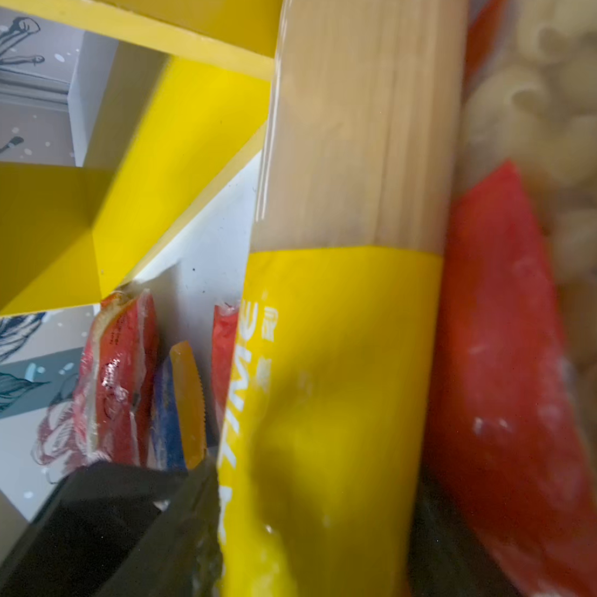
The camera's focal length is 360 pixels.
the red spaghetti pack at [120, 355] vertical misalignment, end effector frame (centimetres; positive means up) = -11
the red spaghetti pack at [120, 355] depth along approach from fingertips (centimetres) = 18
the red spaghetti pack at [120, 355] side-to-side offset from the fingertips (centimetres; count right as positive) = -16
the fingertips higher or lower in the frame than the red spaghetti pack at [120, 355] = lower
